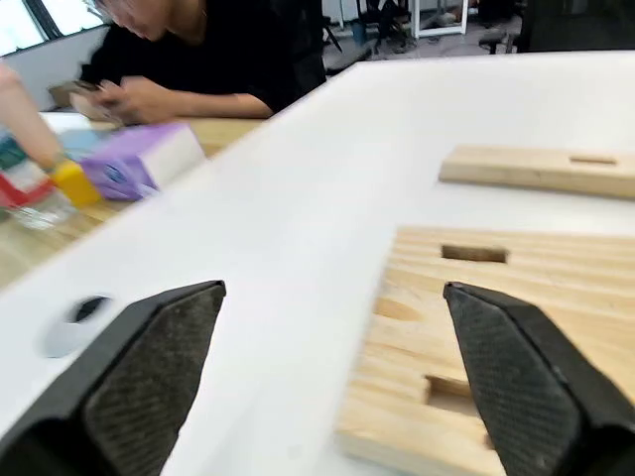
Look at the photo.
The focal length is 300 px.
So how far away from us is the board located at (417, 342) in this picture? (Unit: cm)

Estimated at 15.8 cm.

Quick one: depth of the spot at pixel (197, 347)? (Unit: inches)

It's about 3.2 in away.

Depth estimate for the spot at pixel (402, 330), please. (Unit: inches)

Close to 6.5 in.

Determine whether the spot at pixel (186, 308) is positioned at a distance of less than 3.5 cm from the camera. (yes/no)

No.

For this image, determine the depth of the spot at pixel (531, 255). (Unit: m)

About 0.186 m.

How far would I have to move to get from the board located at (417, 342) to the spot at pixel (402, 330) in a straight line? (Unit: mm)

approx 10 mm

